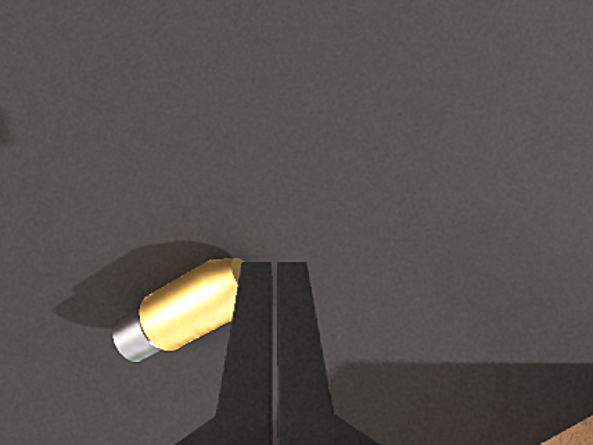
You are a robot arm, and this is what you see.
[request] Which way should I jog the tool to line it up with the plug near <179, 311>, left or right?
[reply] Left.
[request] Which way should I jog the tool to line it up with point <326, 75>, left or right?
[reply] Right.
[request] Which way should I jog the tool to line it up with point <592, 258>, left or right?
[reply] Right.
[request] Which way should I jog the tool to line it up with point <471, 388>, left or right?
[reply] Right.
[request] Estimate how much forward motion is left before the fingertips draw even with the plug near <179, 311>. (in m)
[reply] 0.030 metres.
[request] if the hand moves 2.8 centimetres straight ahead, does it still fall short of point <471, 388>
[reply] Yes.
